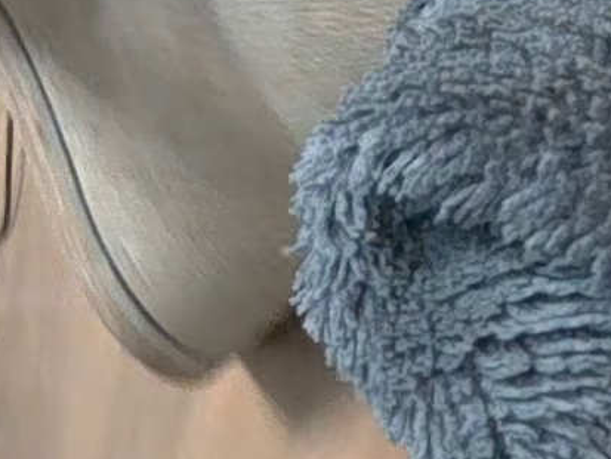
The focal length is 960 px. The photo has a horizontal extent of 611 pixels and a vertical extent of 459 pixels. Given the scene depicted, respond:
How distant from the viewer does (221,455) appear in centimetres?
69.1

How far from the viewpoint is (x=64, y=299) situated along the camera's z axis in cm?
94.3

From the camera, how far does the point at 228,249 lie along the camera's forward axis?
0.449 metres

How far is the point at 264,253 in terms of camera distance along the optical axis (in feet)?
1.477

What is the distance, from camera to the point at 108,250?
46.8 centimetres

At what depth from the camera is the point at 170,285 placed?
1.542 ft

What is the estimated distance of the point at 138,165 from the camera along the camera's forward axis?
0.427m

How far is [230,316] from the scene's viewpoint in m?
0.490

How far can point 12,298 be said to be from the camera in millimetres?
1054
